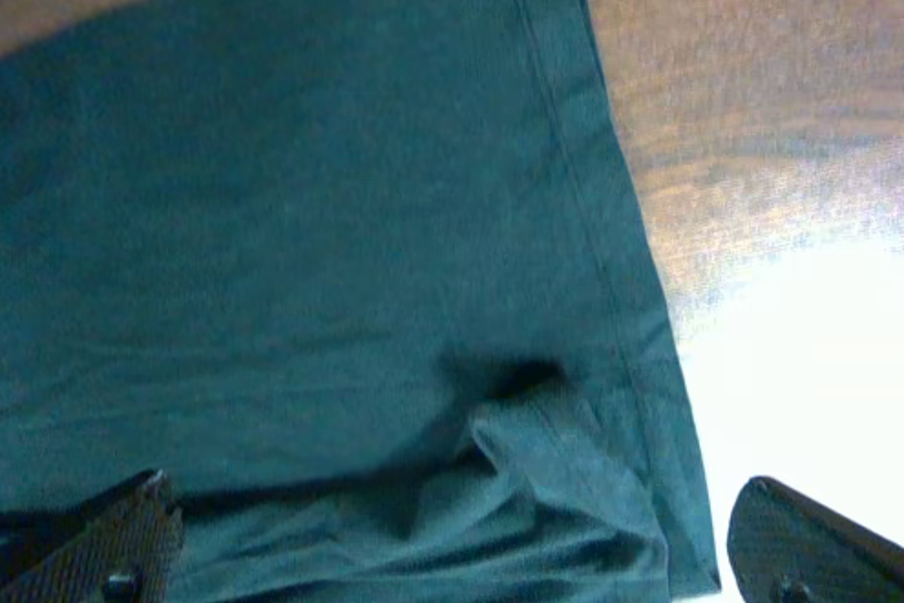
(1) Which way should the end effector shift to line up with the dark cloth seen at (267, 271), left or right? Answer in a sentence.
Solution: For alignment with the dark cloth seen at (267, 271), the direction of travel is left.
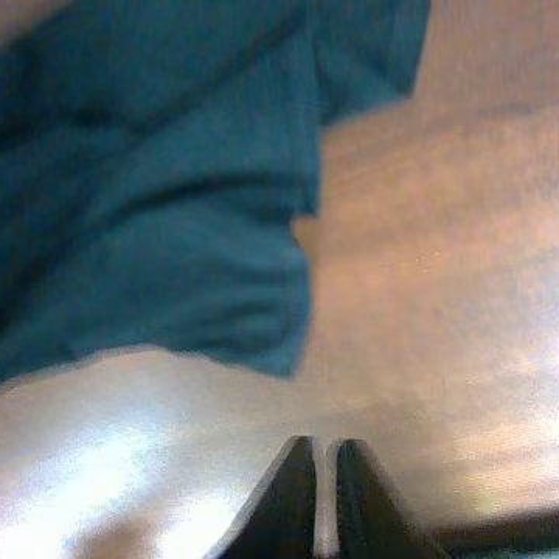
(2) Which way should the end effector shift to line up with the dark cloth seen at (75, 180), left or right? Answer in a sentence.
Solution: For alignment with the dark cloth seen at (75, 180), the direction of travel is left.
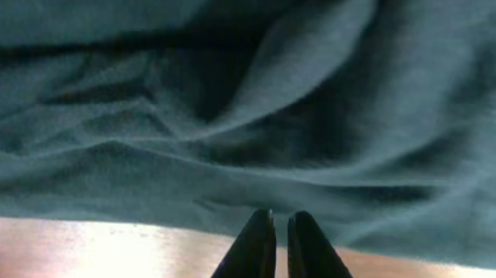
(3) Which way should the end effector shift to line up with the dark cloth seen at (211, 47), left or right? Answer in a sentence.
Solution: For alignment with the dark cloth seen at (211, 47), the direction of travel is left.
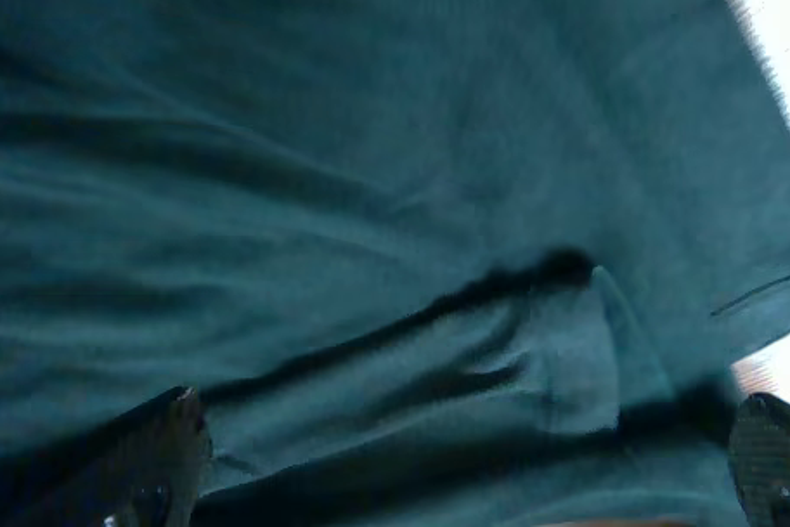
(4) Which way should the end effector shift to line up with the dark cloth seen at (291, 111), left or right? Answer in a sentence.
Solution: For alignment with the dark cloth seen at (291, 111), the direction of travel is left.
